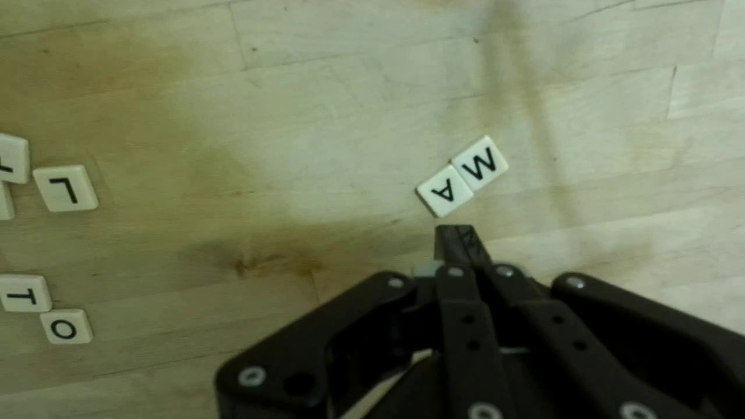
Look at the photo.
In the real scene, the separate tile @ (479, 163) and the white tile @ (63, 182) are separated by 17 centimetres, point to point.
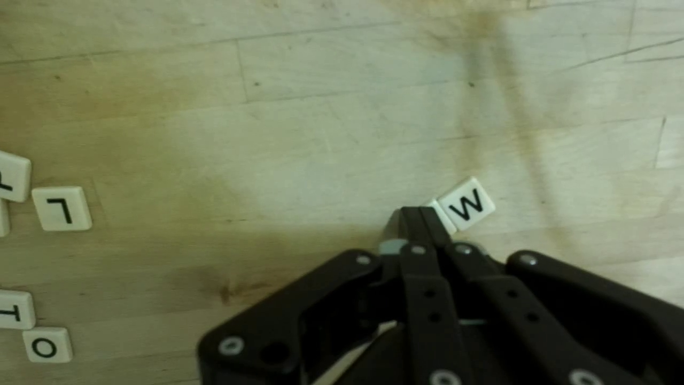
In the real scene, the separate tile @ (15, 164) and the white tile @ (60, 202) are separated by 2 centimetres, point to point.
